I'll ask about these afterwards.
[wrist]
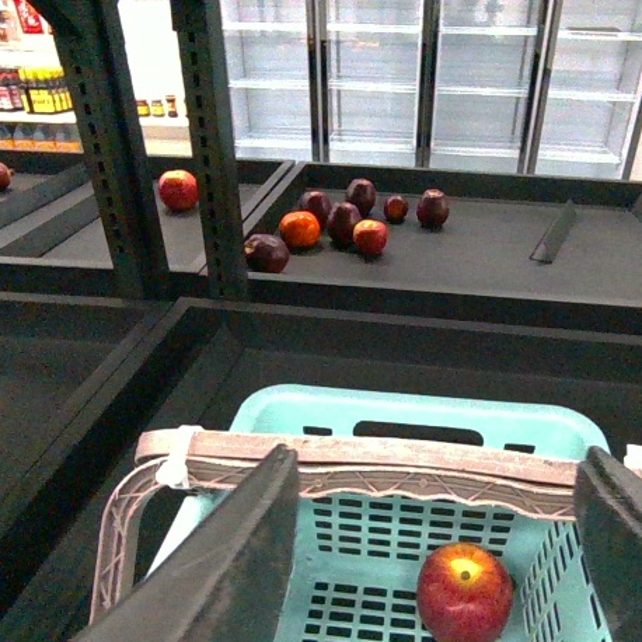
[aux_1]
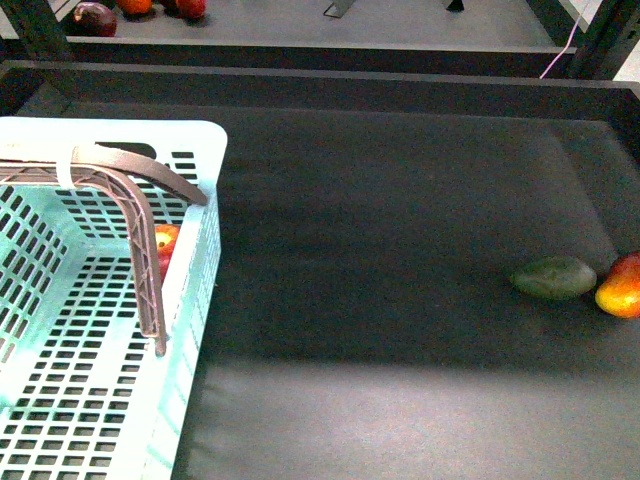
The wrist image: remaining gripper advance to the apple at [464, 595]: 20.4 cm
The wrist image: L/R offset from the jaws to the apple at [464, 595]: right 5.6 cm
